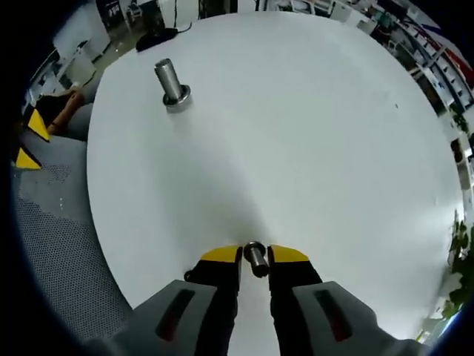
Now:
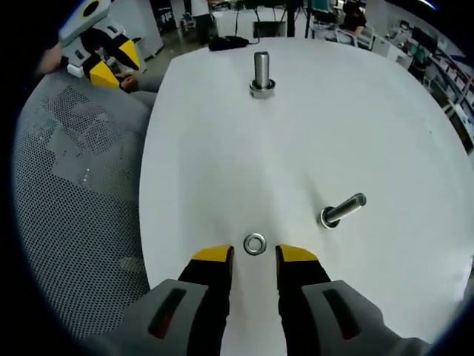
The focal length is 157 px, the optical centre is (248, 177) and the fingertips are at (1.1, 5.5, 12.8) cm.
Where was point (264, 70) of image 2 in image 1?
[172, 80]
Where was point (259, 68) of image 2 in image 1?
[165, 80]
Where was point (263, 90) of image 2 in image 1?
[178, 102]
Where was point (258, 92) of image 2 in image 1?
[173, 106]
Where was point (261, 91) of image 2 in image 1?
[176, 104]
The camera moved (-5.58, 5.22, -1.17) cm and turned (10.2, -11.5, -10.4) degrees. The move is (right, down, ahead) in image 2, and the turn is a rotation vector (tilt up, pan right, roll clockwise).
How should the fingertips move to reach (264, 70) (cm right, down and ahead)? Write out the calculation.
In image 1: (172, 80)
Lens distortion: noticeable, but triangulation still works here
With the camera's turn undone = (172, 80) rotated by (-10.2, 11.5, 10.4) degrees = (226, 112)
Shift in y = 112 − 70 = 42 px
Pixels from centre = 112 − 177 = -65 px
Depth = (focal length × move down − pixels from centre × move ahead) ÷ shift = (157 × 5.22 − (-65) × (-1.17)) ÷ 42 = (819.54 − 76.05) ÷ 42 = 743.49 ÷ 42 = 17.7 cm
Right of the camera ≈ 2.3 cm
Down from the camera ≈ -14.5 cm
Offset = (right, down, depth) − fingertips = (2.3, -14.5, 17.7) − (1.1, 5.5, 12.8) = (1.2, -20.0, 4.9) cm
Between the fingers? no
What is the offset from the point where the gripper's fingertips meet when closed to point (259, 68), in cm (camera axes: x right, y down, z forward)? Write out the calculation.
In image 1: (165, 80)
Lens distortion: noticeable, but triangulation still works here
With the camera's turn undone = (165, 80) rotated by (-10.2, 11.5, 10.4) degrees = (220, 111)
Shift in y = 111 − 68 = 43 px
Pixels from centre = 111 − 177 = -66 px
Depth = (focal length × move down − pixels from centre × move ahead) ÷ shift = (157 × 5.22 − (-66) × (-1.17)) ÷ 43 = (819.54 − 77.22) ÷ 43 = 742.32 ÷ 43 = 17.3 cm
Right of the camera ≈ 1.5 cm
Down from the camera ≈ -14.5 cm
Offset = (right, down, depth) − fingertips = (1.5, -14.5, 17.3) − (1.1, 5.5, 12.8) = (0.4, -20.0, 4.5) cm
Between the fingers? no
